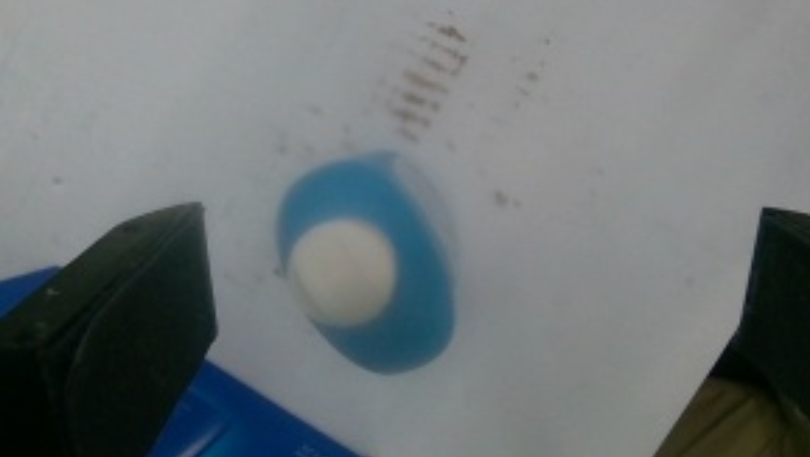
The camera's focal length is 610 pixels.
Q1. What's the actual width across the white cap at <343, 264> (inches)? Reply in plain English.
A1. The width across the white cap at <343, 264> works out to 1.3 inches.

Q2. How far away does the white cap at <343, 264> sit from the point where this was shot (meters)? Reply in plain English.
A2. From where the picture was taken, the white cap at <343, 264> is about 0.181 meters away.

